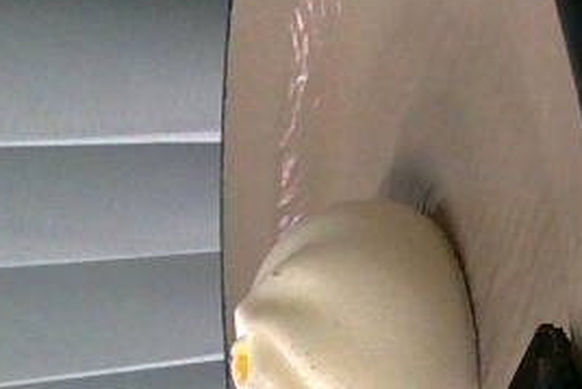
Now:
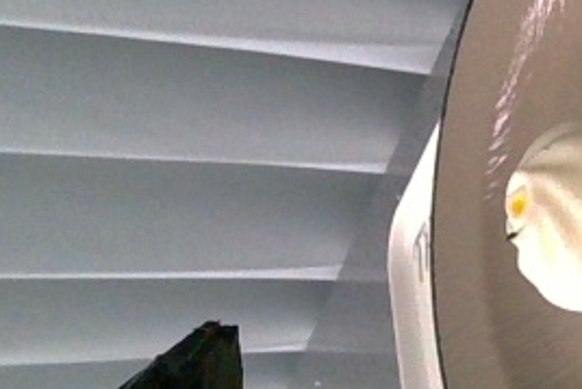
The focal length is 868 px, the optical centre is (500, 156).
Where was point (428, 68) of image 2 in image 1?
hidden
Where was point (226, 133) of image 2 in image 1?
[166, 223]
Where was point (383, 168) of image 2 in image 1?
hidden
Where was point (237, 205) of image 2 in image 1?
[196, 285]
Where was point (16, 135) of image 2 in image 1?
out of view
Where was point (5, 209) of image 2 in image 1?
out of view
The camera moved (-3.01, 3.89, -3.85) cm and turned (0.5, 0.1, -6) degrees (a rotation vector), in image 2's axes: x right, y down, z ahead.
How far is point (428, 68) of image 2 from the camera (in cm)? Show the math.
Match in image 1: hidden, so can't triangulate
Estimated depth ≈ 54.2 cm
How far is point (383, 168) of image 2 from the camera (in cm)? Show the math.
Match in image 1: hidden, so can't triangulate
Estimated depth ≈ 61.7 cm
